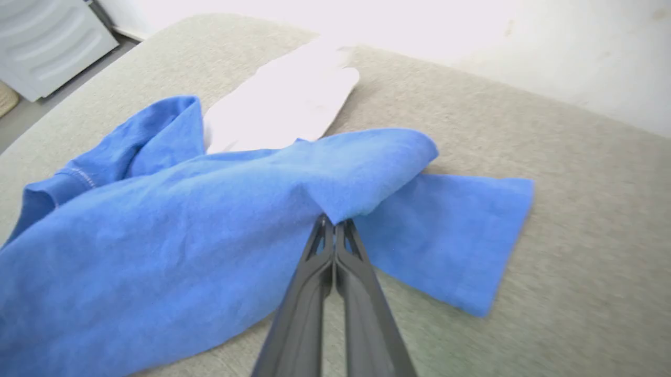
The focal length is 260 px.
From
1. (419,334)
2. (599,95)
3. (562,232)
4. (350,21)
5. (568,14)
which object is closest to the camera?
(419,334)

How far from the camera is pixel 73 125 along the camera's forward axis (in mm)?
319

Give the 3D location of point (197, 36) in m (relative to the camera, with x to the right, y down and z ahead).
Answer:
(-0.217, -0.243, 0.414)

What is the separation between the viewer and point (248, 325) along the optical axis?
0.514 feet

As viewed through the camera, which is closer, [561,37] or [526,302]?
[526,302]

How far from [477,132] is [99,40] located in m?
1.76

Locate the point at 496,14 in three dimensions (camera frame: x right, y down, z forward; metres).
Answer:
(0.192, -0.201, 0.295)

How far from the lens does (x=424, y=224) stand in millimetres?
174

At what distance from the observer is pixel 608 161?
0.642 feet

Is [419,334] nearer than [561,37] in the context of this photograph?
Yes

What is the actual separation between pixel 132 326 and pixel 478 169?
0.26 meters

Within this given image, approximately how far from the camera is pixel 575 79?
293mm

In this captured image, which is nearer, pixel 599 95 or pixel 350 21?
pixel 599 95

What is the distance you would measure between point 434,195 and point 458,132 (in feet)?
0.26

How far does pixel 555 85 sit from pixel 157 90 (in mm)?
499

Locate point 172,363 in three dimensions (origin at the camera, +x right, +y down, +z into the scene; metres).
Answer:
(-0.099, 0.110, 0.157)

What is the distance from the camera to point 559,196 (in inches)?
7.20

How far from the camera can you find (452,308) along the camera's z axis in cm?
14.9

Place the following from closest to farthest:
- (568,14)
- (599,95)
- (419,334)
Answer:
1. (419,334)
2. (568,14)
3. (599,95)

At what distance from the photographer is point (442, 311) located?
5.85 inches

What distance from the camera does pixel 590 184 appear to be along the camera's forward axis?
186 mm

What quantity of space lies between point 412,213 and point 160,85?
0.35 metres

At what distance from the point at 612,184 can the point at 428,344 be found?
0.18m
